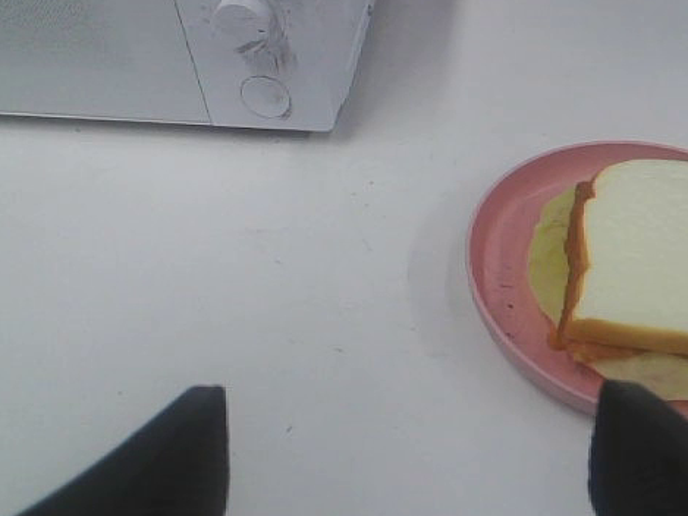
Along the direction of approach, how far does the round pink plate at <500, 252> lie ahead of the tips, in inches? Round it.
13 in

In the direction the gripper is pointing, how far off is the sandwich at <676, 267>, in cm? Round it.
26 cm

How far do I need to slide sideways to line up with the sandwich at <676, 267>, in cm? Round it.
15 cm right

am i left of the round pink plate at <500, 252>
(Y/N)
Y

